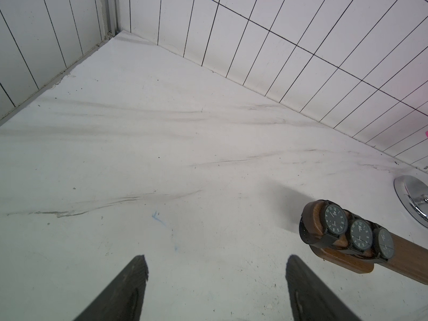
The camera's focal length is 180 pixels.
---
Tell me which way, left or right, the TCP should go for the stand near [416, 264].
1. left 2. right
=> 2. right
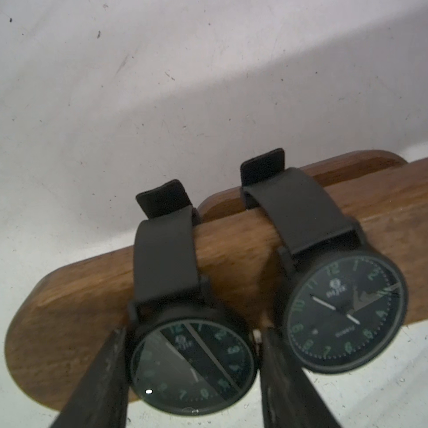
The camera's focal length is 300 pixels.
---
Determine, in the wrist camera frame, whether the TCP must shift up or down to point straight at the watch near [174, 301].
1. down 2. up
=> 2. up
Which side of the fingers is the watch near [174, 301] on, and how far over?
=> 0.4 centimeters left
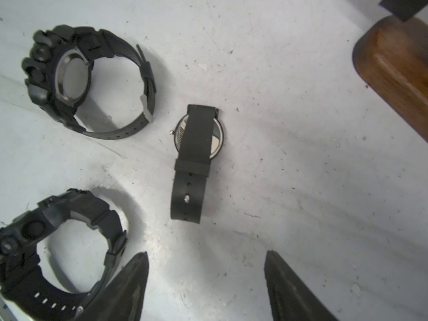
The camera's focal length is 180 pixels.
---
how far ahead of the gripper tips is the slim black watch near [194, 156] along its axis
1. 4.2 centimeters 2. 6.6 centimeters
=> 1. 4.2 centimeters
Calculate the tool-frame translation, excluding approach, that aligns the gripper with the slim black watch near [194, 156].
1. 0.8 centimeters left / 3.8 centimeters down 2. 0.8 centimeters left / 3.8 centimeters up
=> 2. 0.8 centimeters left / 3.8 centimeters up
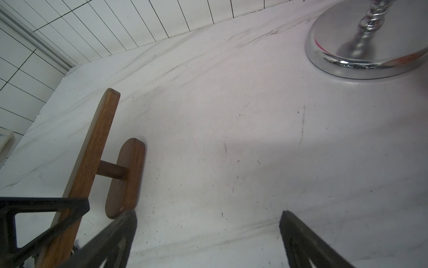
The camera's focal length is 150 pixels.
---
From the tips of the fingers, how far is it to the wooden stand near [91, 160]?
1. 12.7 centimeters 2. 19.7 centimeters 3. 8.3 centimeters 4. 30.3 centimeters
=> 2. 19.7 centimeters
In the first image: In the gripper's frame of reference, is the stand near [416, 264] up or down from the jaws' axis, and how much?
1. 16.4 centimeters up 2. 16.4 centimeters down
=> 2. 16.4 centimeters down
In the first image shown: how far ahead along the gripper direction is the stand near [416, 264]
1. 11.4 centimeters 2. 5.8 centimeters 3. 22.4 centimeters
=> 1. 11.4 centimeters
